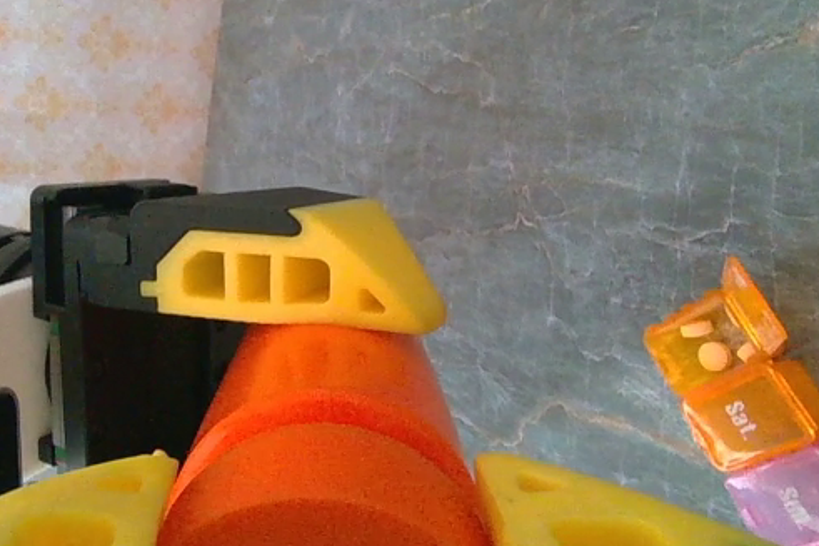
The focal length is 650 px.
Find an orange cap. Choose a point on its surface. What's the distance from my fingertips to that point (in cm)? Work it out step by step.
Where the fingertips would meet: at (339, 477), depth ≈ 9.3 cm
Orange cap: at (321, 530), depth ≈ 6.9 cm
Forward = object depth − fingertip depth = 6.9 − 9.3 = -2.4 cm
Right of the fingertips ≈ -0.2 cm
Down from the fingertips ≈ -0.3 cm
Straight-line distance = √(forward² + right² + down²) = √((-2.4)² + (-0.2)² + (-0.3)²) = 2.4 cm
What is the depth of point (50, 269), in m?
0.163
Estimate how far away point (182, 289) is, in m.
0.146
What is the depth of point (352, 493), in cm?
7.1
